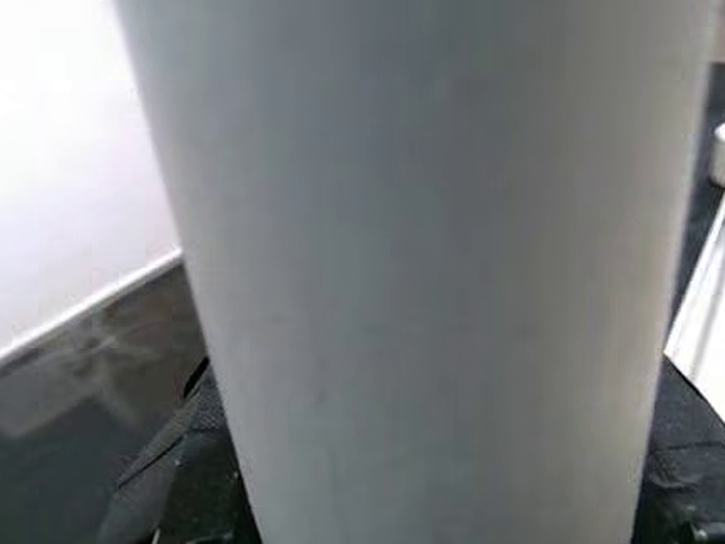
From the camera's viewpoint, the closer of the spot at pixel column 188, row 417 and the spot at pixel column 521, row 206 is the spot at pixel column 521, row 206.
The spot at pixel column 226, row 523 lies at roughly 61 millimetres from the camera.
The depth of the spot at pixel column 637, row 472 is 57 millimetres.
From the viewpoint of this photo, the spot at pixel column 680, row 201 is 52 millimetres away.
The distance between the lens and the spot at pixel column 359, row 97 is 44 millimetres.
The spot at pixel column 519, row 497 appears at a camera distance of 53 millimetres.
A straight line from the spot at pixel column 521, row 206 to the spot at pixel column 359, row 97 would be 13 millimetres long.
